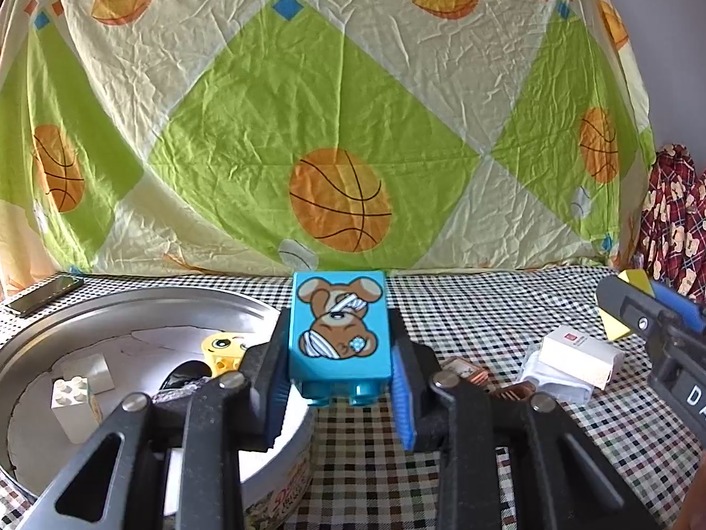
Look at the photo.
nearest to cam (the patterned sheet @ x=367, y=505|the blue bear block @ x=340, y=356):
The blue bear block.
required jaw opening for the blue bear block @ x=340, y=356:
0.031 metres.
